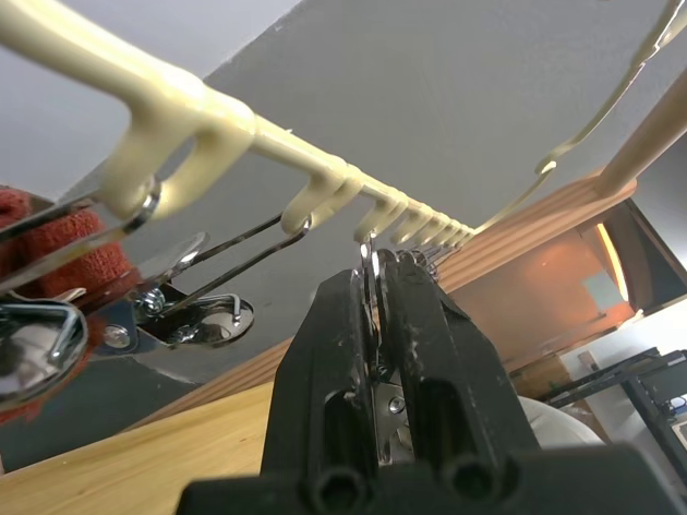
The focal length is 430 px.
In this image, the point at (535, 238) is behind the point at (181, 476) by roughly 4.7 inches.
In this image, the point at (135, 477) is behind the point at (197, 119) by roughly 9.5 inches.
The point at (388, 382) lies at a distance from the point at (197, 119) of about 2.2 inches.
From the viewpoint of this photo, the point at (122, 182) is 2.8 inches away.
